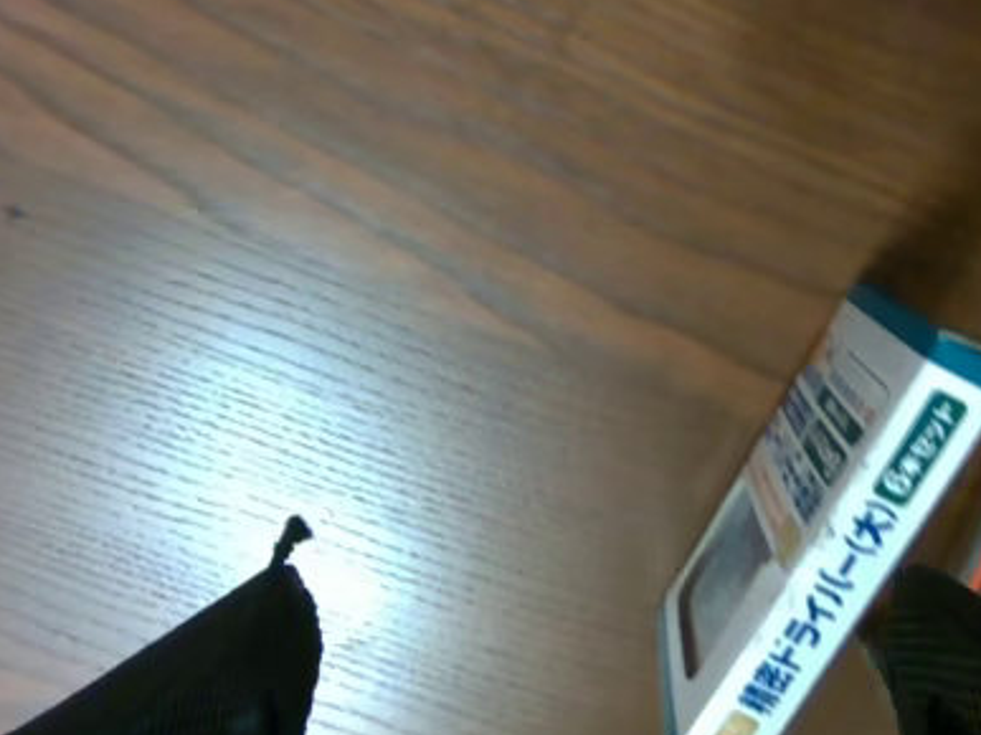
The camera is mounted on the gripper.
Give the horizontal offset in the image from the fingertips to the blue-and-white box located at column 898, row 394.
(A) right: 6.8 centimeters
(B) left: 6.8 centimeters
(A) right: 6.8 centimeters

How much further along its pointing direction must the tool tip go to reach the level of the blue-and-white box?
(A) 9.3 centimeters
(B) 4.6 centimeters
(A) 9.3 centimeters

